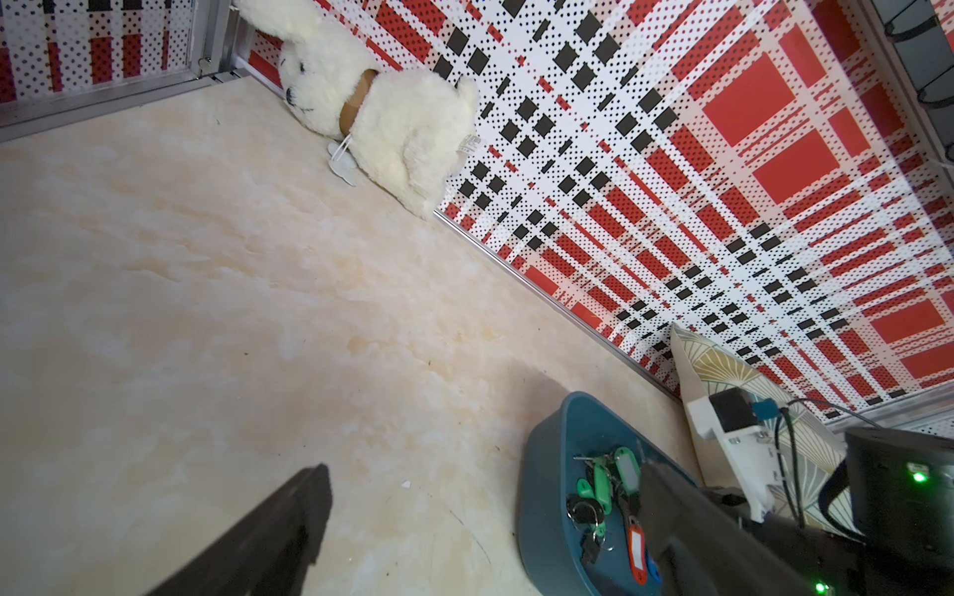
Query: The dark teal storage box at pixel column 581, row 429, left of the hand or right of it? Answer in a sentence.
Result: To bring the tool in line with the dark teal storage box at pixel column 581, row 429, nudge it right.
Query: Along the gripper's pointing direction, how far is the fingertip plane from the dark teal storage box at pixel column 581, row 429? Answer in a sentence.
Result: Ignoring sideways offset, the dark teal storage box at pixel column 581, row 429 is ahead of the fingertips along the gripper's pointing direction by 206 millimetres.
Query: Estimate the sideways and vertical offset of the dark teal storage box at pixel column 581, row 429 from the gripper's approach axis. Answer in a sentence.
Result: The sideways and vertical offset from the gripper's axis to the dark teal storage box at pixel column 581, row 429 is 111 millimetres to the right and 205 millimetres down.
